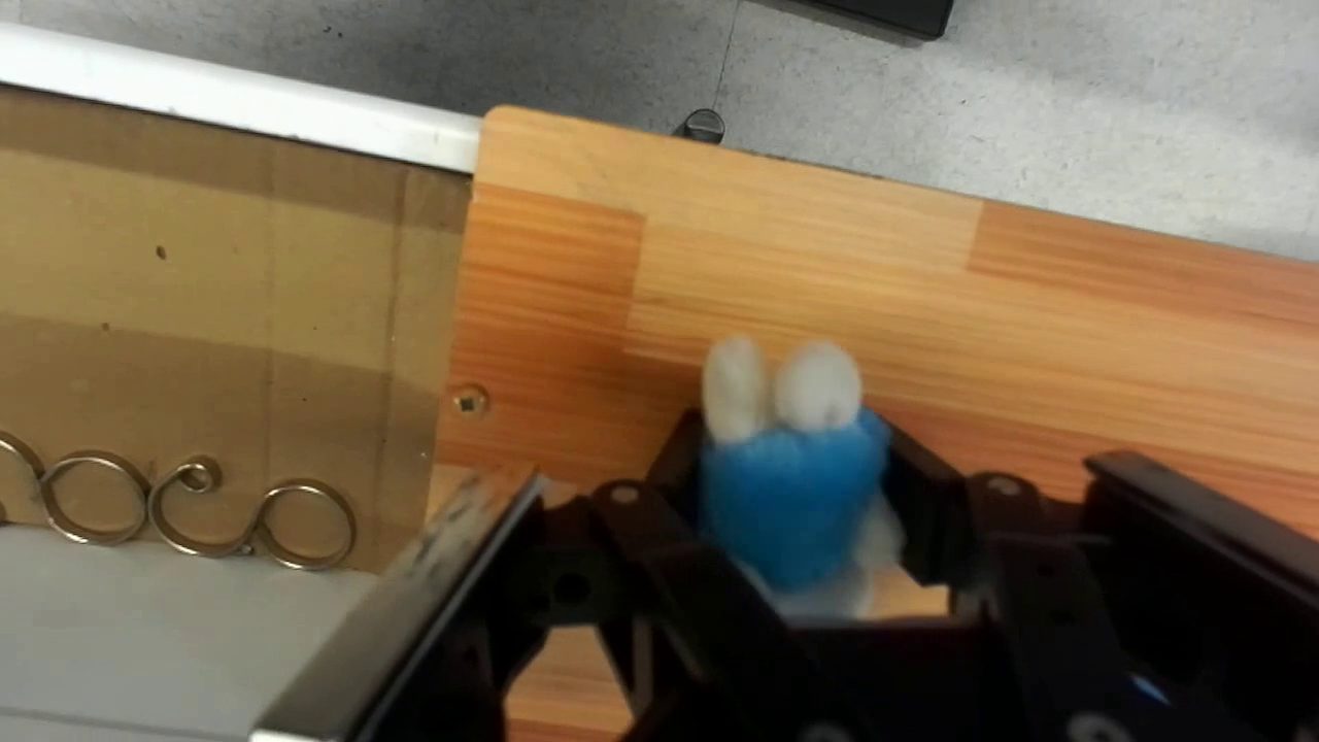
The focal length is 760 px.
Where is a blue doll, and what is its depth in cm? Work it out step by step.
Pixel: (799, 518)
Edges: (702, 475), (878, 480)
Size in pixels = √((878 - 702)² + (480 - 475)²) = 176 px
Real size ≈ 3.2 cm
Depth = focal length · real size / size in pixels = 760 · 3.2 / 176 = 13.8 cm
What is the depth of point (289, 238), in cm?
23.6
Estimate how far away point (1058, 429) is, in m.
0.174
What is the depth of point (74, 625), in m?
0.219
